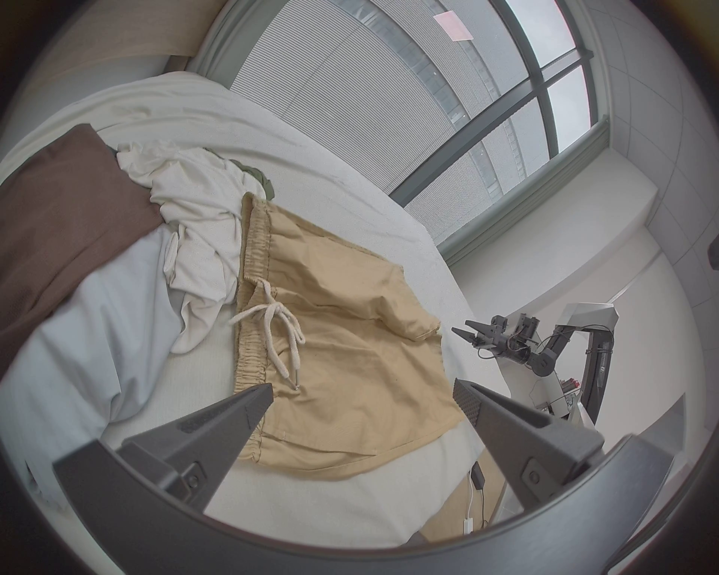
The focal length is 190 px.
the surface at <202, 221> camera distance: 6.7 in
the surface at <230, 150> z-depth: 12.9 in
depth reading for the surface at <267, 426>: 5.9 in
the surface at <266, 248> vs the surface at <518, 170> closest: the surface at <266, 248>
